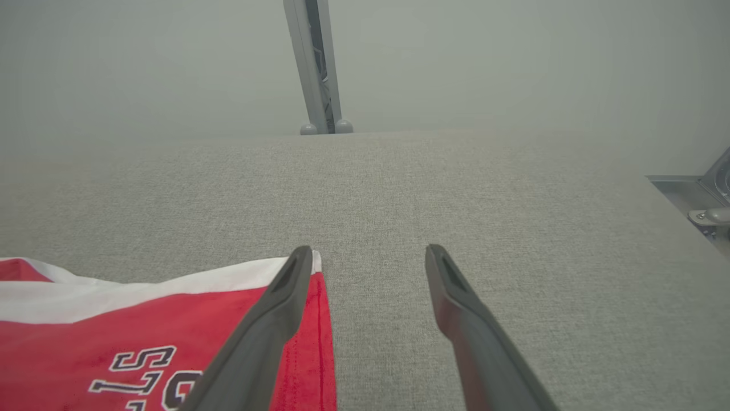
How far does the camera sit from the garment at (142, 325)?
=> Approximately 5.4 inches.
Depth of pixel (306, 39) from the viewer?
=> It's about 19.9 inches away.
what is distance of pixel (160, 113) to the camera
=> Pixel (160, 113) sits about 23.4 inches away.
